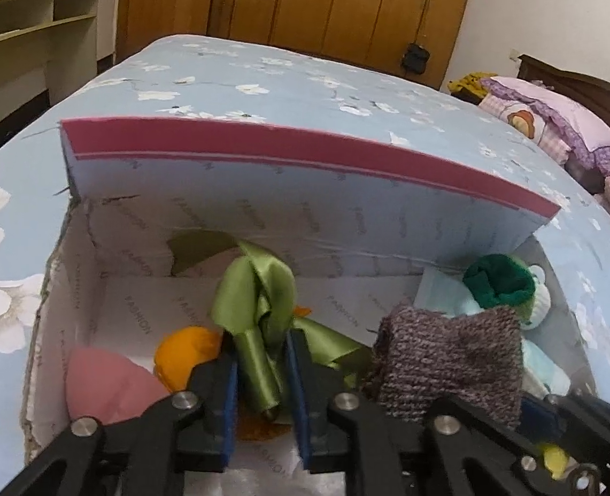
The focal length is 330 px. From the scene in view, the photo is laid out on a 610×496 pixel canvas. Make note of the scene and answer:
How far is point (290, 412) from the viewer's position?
0.309ft

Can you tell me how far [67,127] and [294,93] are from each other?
495 mm

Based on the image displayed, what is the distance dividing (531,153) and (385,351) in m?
1.071

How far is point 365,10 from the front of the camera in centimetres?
207.6

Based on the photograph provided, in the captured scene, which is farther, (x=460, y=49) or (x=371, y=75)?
(x=460, y=49)

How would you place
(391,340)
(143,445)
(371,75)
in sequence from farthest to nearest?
(371,75)
(391,340)
(143,445)

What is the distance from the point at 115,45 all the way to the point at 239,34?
1.254 meters

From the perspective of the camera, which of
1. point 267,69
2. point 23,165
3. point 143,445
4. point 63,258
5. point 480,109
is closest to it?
point 143,445

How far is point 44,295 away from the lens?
3.13 inches

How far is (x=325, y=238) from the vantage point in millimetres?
164

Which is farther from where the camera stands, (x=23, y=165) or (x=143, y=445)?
(x=23, y=165)

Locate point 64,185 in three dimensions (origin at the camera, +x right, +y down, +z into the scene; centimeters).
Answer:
(-18.0, -4.9, 19.6)

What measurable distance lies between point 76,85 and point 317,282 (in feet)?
6.697

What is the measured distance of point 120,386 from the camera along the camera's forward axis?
0.279 ft

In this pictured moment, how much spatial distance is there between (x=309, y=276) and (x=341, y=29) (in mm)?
2662

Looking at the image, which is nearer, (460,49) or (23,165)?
(23,165)

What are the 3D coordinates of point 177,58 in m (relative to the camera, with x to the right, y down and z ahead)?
(-0.273, -0.432, 0.607)

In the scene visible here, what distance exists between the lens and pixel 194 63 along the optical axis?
22.59 inches

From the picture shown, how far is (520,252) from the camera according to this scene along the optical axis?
0.683 feet

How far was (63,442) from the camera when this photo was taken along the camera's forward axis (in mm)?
50

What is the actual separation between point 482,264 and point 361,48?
2.683 metres

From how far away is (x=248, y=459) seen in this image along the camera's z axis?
4.14 inches

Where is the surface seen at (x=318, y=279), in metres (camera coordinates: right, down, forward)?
(0.008, 0.018, 0.188)
